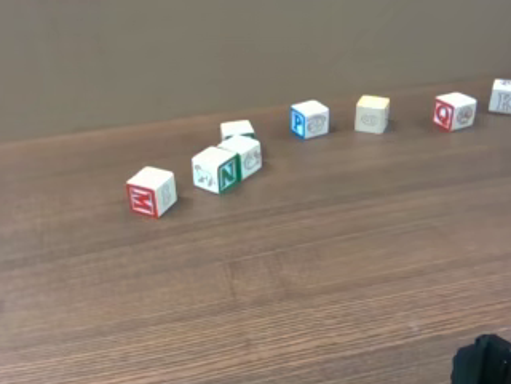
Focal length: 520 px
[INFO] fingertip plane to the green-faced cube seen at <216, 167> (cm): 34.5
